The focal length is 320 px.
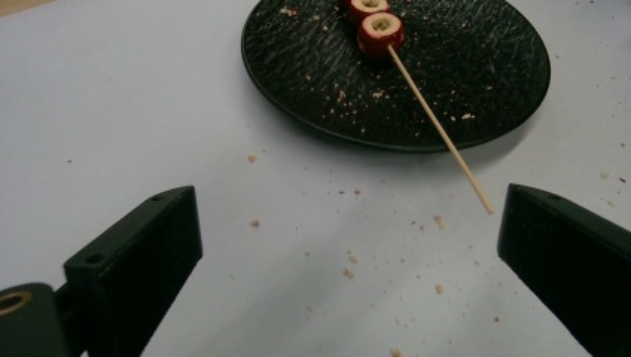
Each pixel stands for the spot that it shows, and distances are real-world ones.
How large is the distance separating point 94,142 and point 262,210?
0.117m

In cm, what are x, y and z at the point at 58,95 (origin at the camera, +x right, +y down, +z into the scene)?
(-17.4, -5.6, 21.8)

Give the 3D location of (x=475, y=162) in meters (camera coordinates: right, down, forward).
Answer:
(0.096, -0.009, 0.191)

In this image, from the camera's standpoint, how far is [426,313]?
145 mm

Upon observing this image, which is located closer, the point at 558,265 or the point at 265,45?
the point at 558,265

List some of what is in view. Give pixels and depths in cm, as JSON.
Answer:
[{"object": "plate", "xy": [476, 82], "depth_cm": 21.2}, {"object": "pale wooden skewer", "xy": [439, 128], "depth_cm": 17.5}]

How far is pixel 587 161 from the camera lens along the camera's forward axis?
19.2cm

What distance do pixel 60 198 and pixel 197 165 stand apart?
7.4 centimetres

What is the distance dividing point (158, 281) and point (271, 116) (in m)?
0.151

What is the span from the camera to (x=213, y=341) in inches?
5.43

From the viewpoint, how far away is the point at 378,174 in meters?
0.186

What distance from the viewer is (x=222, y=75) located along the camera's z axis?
0.232 m

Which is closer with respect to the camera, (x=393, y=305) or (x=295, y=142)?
(x=393, y=305)

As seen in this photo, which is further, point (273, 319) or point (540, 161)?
point (540, 161)

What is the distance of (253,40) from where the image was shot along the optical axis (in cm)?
21.8

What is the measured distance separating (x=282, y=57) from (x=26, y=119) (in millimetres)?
170

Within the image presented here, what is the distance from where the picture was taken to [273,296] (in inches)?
5.85

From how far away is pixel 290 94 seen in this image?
0.194 meters
